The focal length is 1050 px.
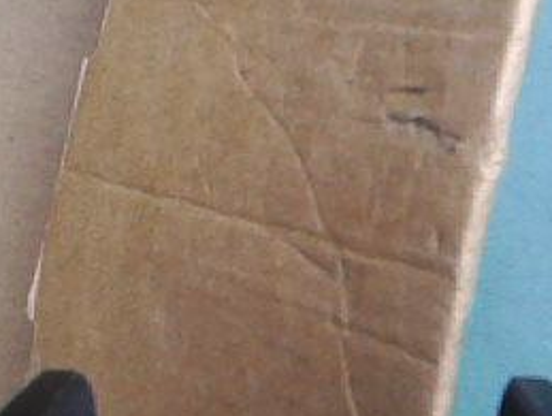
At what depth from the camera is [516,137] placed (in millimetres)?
259

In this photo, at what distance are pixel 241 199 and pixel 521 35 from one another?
0.191 ft

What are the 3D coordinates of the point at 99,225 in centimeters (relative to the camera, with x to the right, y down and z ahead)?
(-3.6, 0.3, 21.2)

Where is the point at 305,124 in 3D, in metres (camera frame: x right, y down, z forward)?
(0.005, -0.014, 0.177)

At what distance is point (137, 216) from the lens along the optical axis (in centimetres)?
20.4

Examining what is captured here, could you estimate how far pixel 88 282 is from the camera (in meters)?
0.212

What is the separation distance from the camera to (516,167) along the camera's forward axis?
259 mm

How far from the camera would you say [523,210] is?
0.260 meters

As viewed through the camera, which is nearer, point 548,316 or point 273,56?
point 273,56

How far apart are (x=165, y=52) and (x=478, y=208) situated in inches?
3.11

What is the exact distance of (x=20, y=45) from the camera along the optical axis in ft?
0.850

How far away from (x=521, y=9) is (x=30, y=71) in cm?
14.5

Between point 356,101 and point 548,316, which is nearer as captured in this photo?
point 356,101

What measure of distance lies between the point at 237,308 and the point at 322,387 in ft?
0.077

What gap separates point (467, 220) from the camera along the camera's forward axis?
153mm

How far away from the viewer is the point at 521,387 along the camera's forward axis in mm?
116

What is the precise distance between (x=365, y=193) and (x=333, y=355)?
0.086 ft

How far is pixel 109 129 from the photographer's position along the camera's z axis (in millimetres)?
214

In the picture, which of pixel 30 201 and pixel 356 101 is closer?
pixel 356 101

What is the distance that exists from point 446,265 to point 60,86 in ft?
0.448

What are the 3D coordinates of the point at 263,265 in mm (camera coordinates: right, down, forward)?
(-2, 10, 180)
